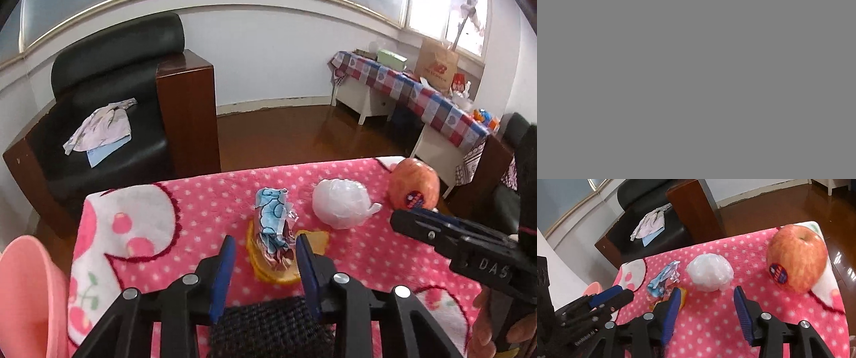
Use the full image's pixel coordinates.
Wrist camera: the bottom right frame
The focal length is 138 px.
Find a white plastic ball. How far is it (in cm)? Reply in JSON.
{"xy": [710, 273], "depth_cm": 17.5}
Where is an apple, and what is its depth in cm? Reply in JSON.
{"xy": [797, 261], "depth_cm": 11.4}
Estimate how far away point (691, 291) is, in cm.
22.2
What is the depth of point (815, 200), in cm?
94.4
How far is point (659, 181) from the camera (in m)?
1.033
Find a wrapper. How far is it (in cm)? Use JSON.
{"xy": [663, 279], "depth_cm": 21.0}
